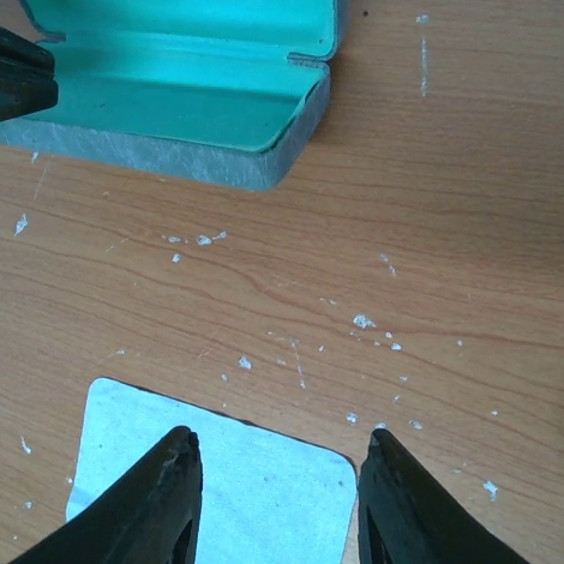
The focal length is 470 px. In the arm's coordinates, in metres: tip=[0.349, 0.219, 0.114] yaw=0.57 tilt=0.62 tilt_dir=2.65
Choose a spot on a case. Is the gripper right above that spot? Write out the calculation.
Case: pixel (209, 90)
Going straight down, the gripper lands at: (365, 376)
Offset right in the picture ≈ -0.065 m
Offset up in the picture ≈ 0.125 m
Picture right, in the arm's axes = (cos(yaw), sin(yaw)) = (cos(0.57), sin(0.57)) = (0.842, 0.540)
Picture up, in the arm's axes = (-sin(yaw), cos(yaw)) = (-0.540, 0.842)
Move = offset right * picture right + offset up * picture up = -0.065 * (0.842, 0.540) + 0.125 * (-0.540, 0.842) = (-0.122, 0.070) m
New position = tip + move = (0.349, 0.219) + (-0.122, 0.070) = (0.227, 0.289) m
Length of the move = sqrt((-0.122)^2 + 0.070^2) = 0.141 m
Lined up (within 0.02 m)? 0.141 >= 0.02, so no
